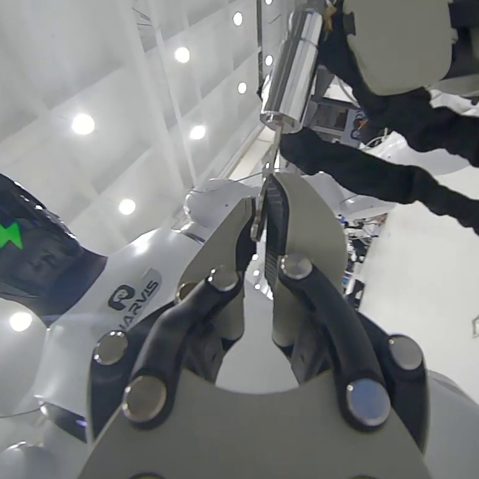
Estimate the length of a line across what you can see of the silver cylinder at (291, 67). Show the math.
True size ≈ 1.6 cm
Opposite edges: (276, 64), (314, 73)
Size in pixels = √((314 - 276)² + (73 - 64)²) = 39 px
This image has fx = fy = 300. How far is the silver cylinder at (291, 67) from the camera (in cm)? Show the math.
Depth = focal length · true size / size in pixels = 300 · 1.6 / 39 = 12.3 cm
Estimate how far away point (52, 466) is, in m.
0.31
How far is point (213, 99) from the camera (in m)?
5.15
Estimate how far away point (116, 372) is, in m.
0.07
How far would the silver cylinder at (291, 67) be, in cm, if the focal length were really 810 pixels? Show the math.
Depth = focal length · true size / size in pixels = 810 · 1.6 / 39 = 33.2 cm
